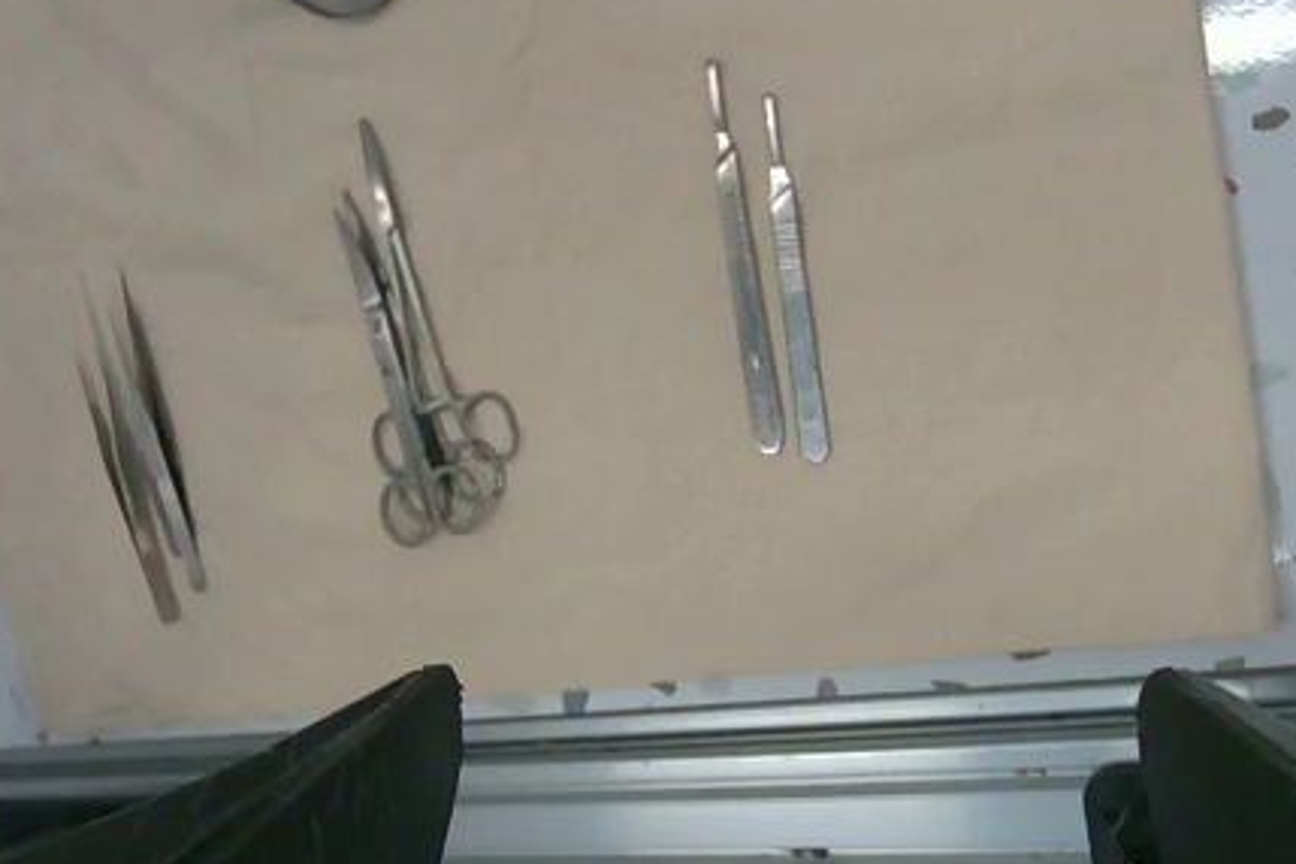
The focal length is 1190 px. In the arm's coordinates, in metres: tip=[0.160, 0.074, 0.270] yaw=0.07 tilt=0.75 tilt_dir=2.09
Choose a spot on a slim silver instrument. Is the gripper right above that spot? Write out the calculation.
Slim silver instrument: pixel (735, 216)
Spot straight below the gripper: (1105, 447)
Gap right in the picture ≈ -0.130 m
Gap up in the picture ≈ 0.075 m
Picture right, in the arm's axes = (cos(yaw), sin(yaw)) = (cos(0.07), sin(0.07)) = (0.998, 0.070)
Picture up, in the arm's axes = (-sin(yaw), cos(yaw)) = (-0.070, 0.998)
Move = gap right × picture right + gap up × picture up = -0.130 × (0.998, 0.070) + 0.075 × (-0.070, 0.998) = (-0.135, 0.066) m
New position = tip + move = (0.160, 0.074) + (-0.135, 0.066) = (0.025, 0.140) m
Distance to move = √((-0.135)² + 0.066²) = 0.150 m
Lined up (within 0.02 m)? 0.150 ≥ 0.02, so no
